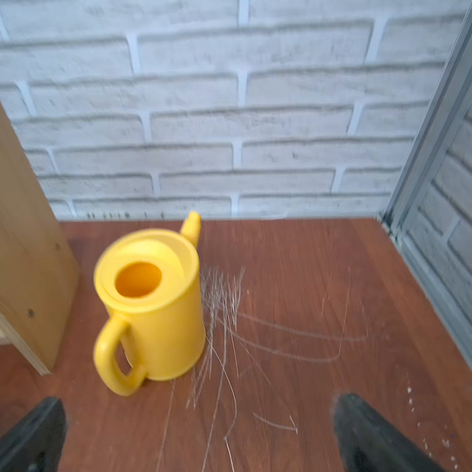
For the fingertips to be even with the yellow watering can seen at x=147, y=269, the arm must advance one hundred seventy-five millimetres.
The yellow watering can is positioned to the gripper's left.
